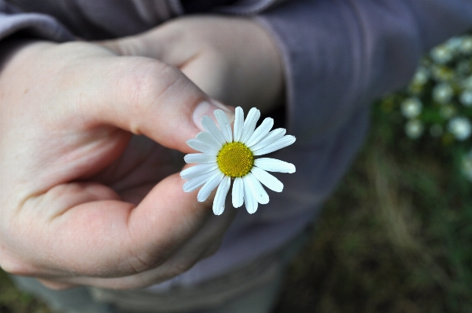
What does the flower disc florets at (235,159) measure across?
1.2 cm
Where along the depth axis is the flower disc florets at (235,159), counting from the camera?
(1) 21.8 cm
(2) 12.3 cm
1
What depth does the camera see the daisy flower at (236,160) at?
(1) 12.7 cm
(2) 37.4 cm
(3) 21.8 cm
3
